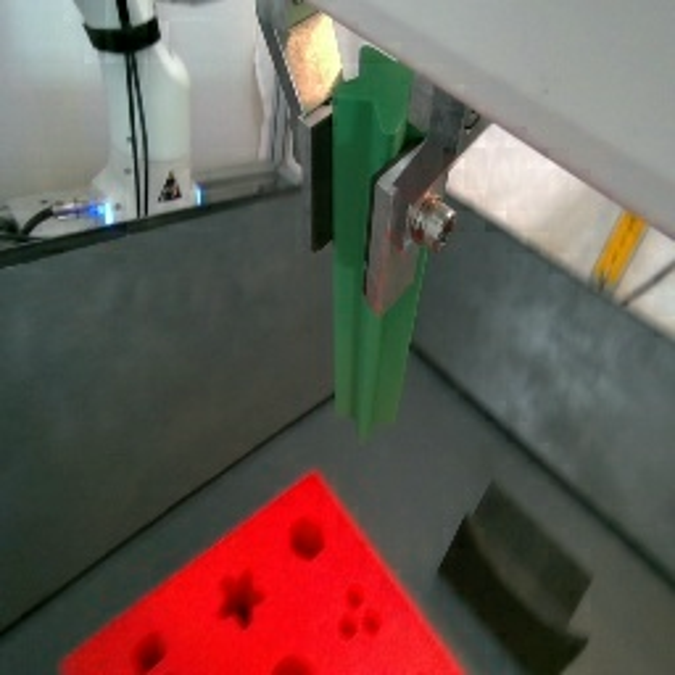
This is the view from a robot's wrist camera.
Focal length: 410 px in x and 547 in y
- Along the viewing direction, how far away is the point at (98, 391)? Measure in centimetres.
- 37.7 cm
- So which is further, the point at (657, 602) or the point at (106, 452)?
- the point at (657, 602)
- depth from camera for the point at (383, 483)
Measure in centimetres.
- 49.4 cm
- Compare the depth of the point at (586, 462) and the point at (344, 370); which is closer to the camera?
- the point at (344, 370)
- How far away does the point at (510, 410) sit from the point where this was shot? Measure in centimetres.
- 59.3 cm
